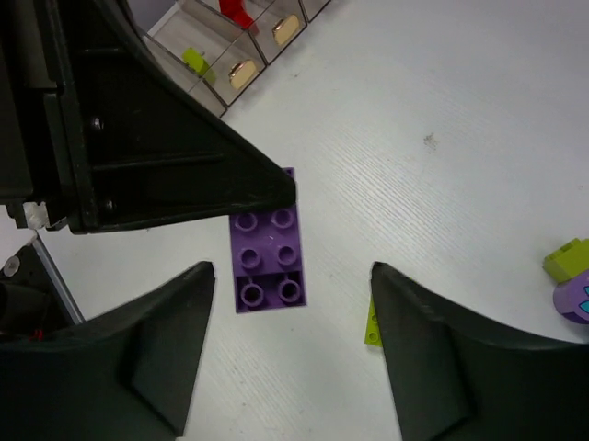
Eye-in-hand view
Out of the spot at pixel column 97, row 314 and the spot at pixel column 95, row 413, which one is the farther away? the spot at pixel column 97, row 314
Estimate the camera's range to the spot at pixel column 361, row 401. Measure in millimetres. 330 millimeters
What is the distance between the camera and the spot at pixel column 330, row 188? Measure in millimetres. 403 millimeters
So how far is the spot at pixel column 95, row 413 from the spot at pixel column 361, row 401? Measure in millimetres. 312 millimeters
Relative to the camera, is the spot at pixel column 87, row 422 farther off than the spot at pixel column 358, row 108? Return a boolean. false
